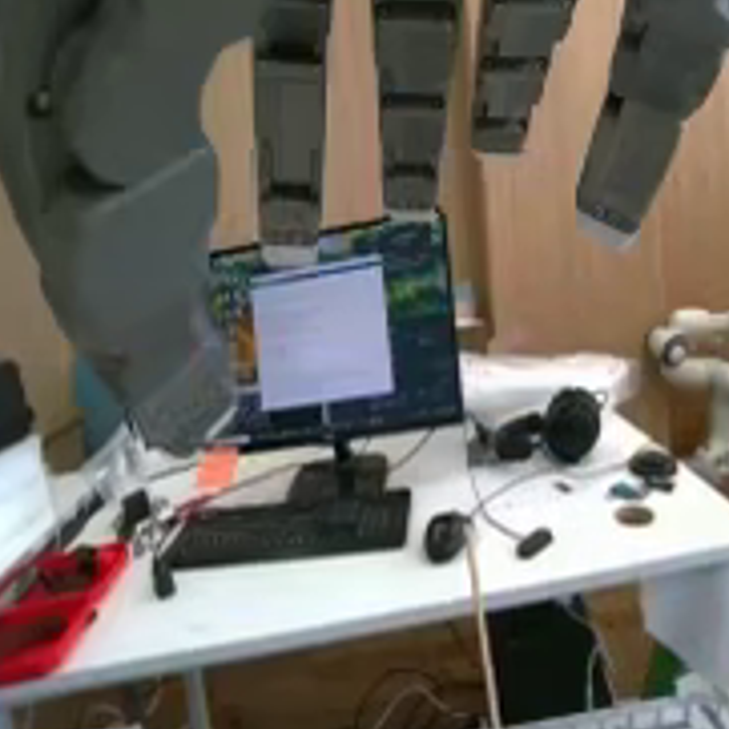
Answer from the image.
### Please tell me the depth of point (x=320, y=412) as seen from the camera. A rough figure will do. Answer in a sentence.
Point (x=320, y=412) sits about 1123 mm away.

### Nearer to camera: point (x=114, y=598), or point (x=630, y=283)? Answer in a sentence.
The closer one is point (x=114, y=598).

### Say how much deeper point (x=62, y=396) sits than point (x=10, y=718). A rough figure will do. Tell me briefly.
Around 1970 mm deeper.

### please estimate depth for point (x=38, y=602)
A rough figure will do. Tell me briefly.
909 mm or so.

